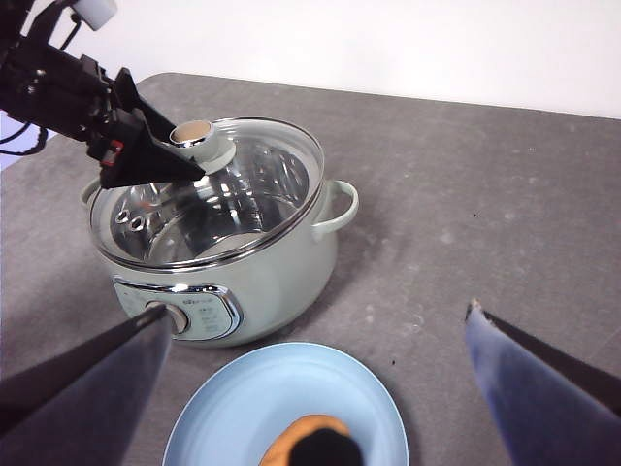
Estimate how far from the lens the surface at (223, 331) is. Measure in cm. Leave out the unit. 40.2
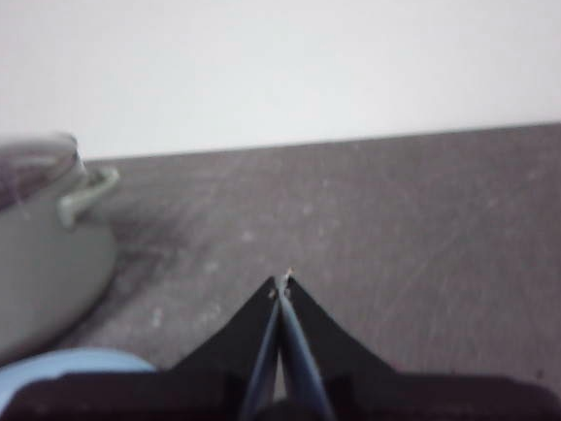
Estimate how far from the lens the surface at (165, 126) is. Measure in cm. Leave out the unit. 82.6
